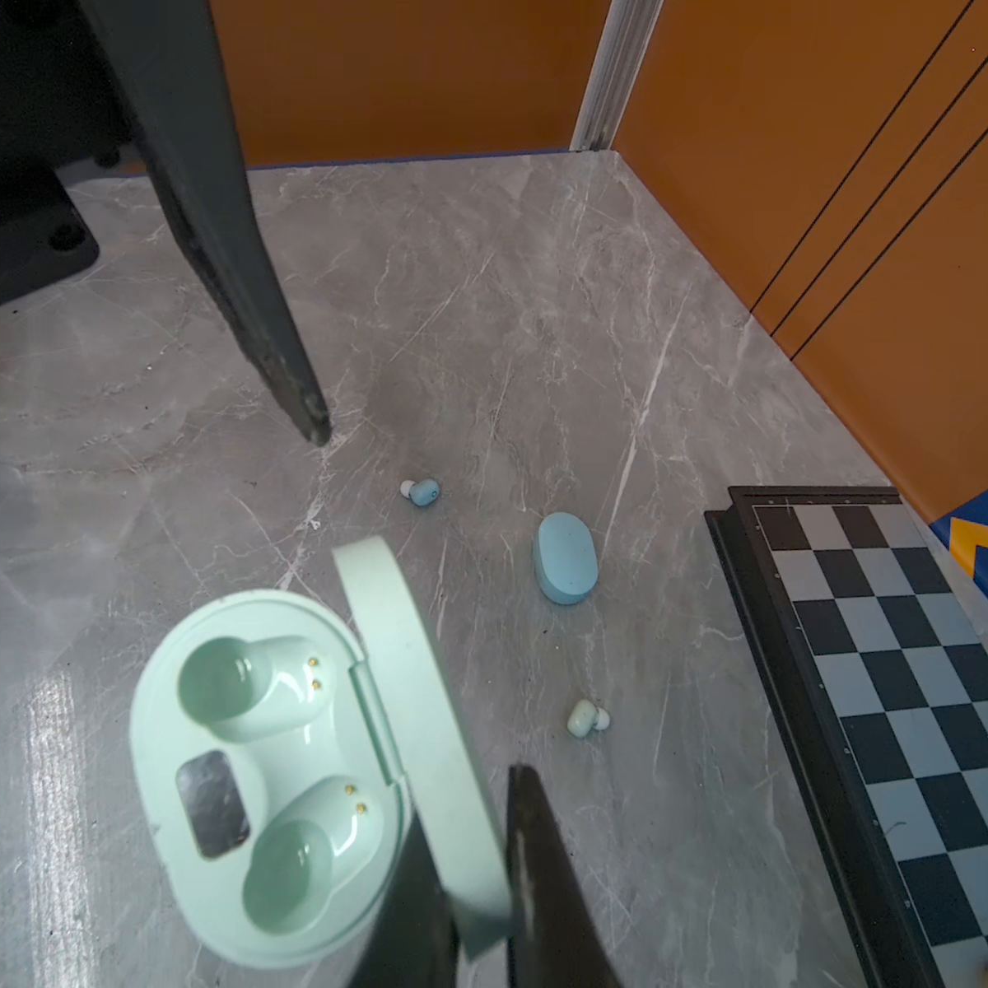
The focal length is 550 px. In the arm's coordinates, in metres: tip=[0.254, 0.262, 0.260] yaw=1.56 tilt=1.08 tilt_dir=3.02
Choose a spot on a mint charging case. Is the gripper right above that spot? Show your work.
Mint charging case: pixel (295, 732)
Where the gripper would land: (387, 855)
Error right in the image ~ -0.032 m
Error up in the image ~ 0.010 m
Image right, in the arm's axes = (cos(yaw), sin(yaw)) = (cos(1.56), sin(1.56)) = (0.011, 1.000)
Image up, in the arm's axes = (-sin(yaw), cos(yaw)) = (-1.000, 0.011)
Move = error right * image right + error up * image up = -0.032 * (0.011, 1.000) + 0.010 * (-1.000, 0.011) = (-0.010, -0.032) m
Target = tip + move = (0.254, 0.262) + (-0.010, -0.032) = (0.244, 0.230) m
Length of the move = sqrt((-0.010)**2 + (-0.032)**2) = 0.034 m
Lined up (within 0.02 m)? 0.034 >= 0.02, so no
